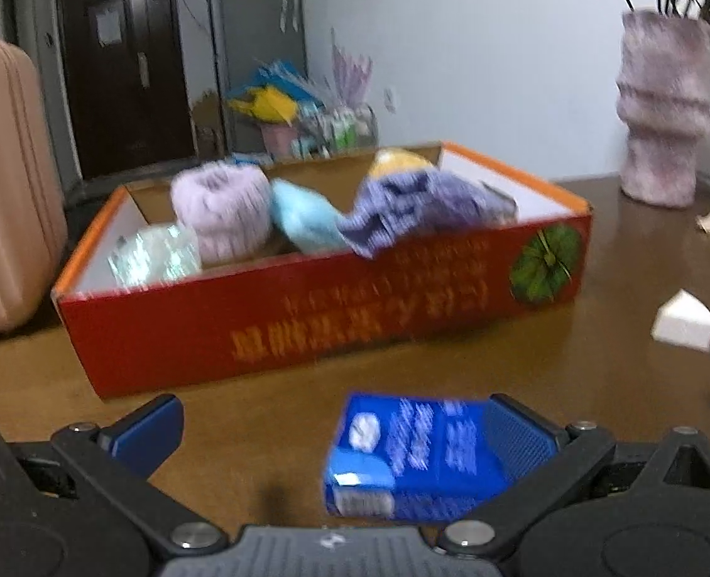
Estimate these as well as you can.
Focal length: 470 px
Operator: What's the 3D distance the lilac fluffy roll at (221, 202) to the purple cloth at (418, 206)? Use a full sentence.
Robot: The straight-line distance between the lilac fluffy roll at (221, 202) and the purple cloth at (418, 206) is 144 mm.
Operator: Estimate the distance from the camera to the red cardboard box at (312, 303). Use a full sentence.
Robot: The depth at the red cardboard box at (312, 303) is 244 mm.
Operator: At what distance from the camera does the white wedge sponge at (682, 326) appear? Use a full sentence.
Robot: The picture puts the white wedge sponge at (682, 326) at a depth of 249 mm.
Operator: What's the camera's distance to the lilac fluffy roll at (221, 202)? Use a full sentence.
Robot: The distance from the camera to the lilac fluffy roll at (221, 202) is 291 mm.
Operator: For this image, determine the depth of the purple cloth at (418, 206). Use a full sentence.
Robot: The depth at the purple cloth at (418, 206) is 204 mm.
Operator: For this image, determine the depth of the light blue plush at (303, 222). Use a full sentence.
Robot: The camera is separated from the light blue plush at (303, 222) by 328 mm.
